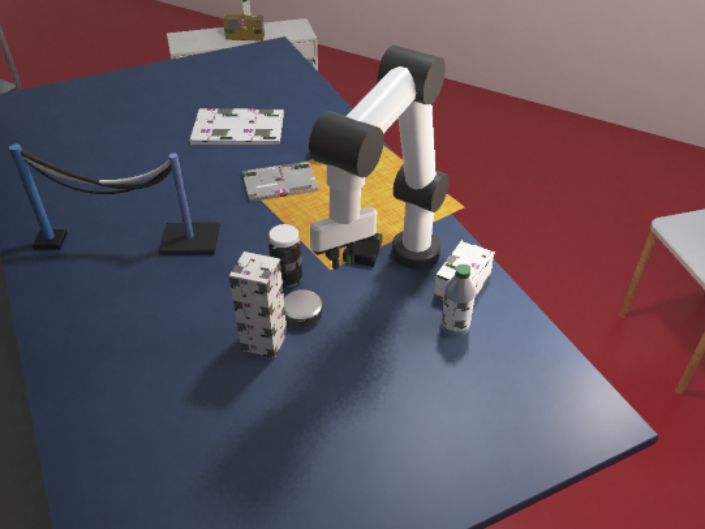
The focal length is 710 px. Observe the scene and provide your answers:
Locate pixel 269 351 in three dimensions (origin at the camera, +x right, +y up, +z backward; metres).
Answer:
(-0.164, -0.171, -1.395)

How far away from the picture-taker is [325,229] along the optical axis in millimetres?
1211

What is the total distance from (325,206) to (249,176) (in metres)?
0.228

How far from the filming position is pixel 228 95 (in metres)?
2.171

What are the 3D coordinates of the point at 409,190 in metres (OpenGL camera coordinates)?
(0.119, 0.153, -1.475)

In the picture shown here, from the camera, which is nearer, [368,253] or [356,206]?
[356,206]

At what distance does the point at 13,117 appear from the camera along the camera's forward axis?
207.4 centimetres

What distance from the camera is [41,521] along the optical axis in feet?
3.508

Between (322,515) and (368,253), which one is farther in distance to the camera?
(368,253)

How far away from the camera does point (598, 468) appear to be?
1235 mm

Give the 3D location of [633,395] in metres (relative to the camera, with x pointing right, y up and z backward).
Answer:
(0.980, -0.456, -2.442)

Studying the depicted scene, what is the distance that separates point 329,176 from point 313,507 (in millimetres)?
548

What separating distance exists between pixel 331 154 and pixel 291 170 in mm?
753

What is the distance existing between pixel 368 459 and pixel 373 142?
546 mm

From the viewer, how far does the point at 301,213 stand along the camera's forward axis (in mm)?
1747

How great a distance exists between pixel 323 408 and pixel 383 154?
85.4cm

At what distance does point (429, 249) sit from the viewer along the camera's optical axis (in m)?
1.594

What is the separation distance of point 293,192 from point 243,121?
369mm

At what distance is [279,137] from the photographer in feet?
6.485

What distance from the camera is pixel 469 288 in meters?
1.371
